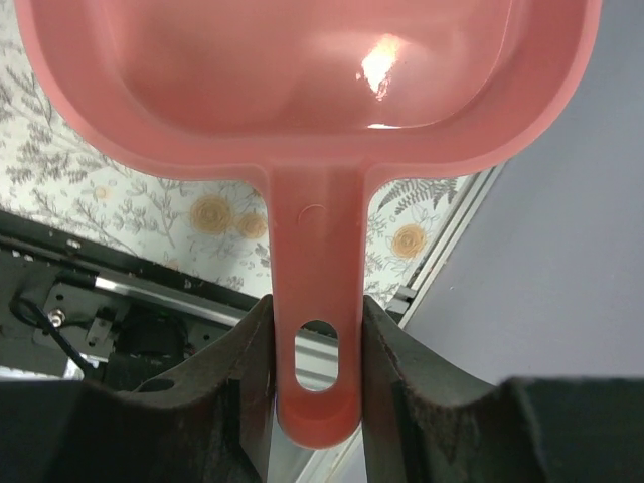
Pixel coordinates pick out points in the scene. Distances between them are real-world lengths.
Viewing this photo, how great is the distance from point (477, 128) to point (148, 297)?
376mm

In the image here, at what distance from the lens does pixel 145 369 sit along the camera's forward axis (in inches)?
12.41

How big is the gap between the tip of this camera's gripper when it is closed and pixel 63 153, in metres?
0.31

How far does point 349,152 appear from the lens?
116mm

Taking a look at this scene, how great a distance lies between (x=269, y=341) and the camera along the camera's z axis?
10.1 cm

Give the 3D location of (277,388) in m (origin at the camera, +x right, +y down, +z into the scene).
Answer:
(-0.013, 0.043, 0.127)

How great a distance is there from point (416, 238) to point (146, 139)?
0.41 metres

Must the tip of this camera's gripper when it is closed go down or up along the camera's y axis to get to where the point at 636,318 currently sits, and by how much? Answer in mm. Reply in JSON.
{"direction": "down", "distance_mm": 44}

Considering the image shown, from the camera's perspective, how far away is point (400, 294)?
53.5 centimetres

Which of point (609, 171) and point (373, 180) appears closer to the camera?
point (373, 180)

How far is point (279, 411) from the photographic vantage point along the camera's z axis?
0.13 m

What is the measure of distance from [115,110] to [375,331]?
0.09 metres

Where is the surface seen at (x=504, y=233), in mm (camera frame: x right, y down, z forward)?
(211, -9, 504)

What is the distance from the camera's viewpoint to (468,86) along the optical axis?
136mm

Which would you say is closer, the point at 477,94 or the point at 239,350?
the point at 239,350

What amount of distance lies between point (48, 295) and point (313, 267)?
36.7 cm

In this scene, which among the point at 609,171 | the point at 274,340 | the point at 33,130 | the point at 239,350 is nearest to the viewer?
the point at 239,350

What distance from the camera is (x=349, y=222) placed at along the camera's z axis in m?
0.12

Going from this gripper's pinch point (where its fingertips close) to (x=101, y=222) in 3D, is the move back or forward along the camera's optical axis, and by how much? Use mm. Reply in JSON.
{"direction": "forward", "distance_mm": 237}

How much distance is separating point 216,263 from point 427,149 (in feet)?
1.13

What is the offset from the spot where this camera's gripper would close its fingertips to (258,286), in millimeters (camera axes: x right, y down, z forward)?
(-66, 27, 308)

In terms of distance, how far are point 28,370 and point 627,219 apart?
1.901 feet

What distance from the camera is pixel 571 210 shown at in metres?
0.44

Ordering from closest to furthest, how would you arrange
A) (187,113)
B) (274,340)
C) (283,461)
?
(274,340) → (187,113) → (283,461)

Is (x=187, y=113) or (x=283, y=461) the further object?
(x=283, y=461)

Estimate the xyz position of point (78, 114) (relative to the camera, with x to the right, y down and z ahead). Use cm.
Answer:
(-5.9, -3.1, 10.5)

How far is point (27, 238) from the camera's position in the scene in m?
0.38
